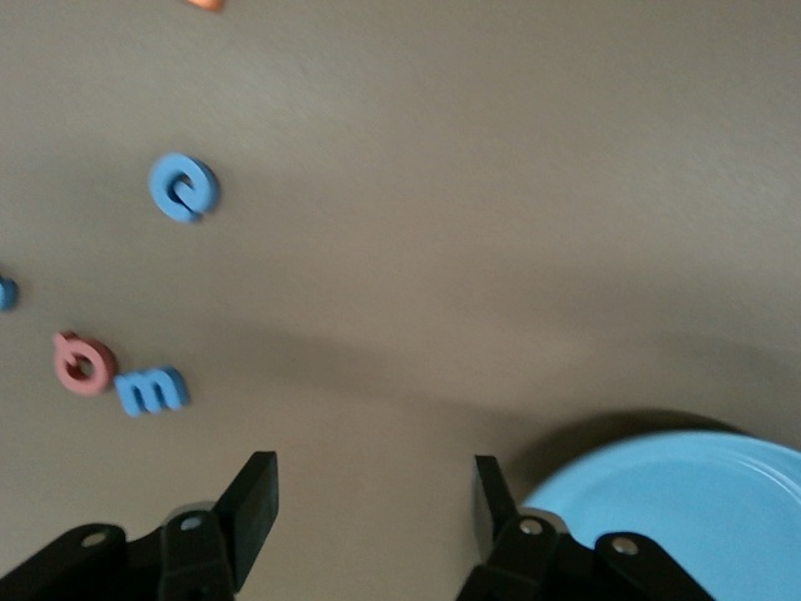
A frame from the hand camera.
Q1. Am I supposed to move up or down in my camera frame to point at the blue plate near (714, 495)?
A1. Pointing the TCP at the blue plate near (714, 495) means moving it in the image down.

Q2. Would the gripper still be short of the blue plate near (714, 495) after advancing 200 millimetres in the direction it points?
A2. No.

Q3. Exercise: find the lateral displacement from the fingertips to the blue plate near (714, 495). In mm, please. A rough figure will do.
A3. With respect to the gripper tips, the lateral displacement of the blue plate near (714, 495) is 169 millimetres right.

